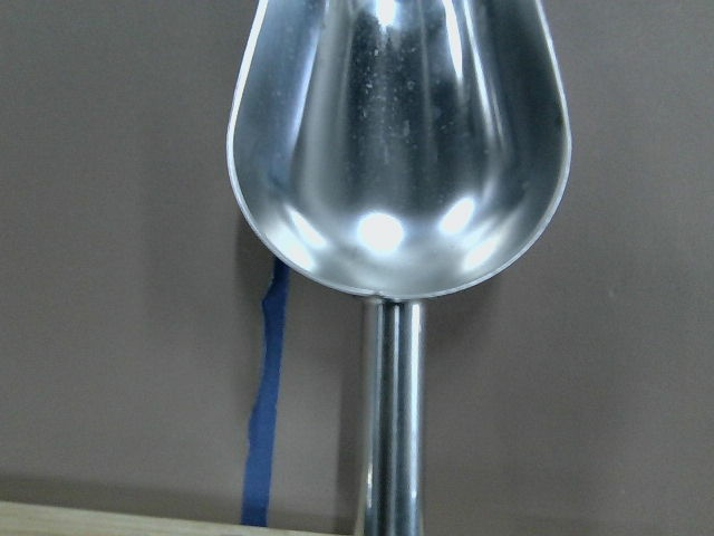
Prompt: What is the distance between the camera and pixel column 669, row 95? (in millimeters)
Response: 187 mm.

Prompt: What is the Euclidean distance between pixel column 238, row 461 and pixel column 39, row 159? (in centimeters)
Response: 13.7 cm.

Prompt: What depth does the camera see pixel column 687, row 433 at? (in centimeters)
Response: 18.6 cm.

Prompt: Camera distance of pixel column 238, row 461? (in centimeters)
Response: 19.2 cm.

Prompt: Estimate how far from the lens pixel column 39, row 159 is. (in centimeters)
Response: 19.6 cm.

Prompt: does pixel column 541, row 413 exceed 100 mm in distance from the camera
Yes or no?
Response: Yes.

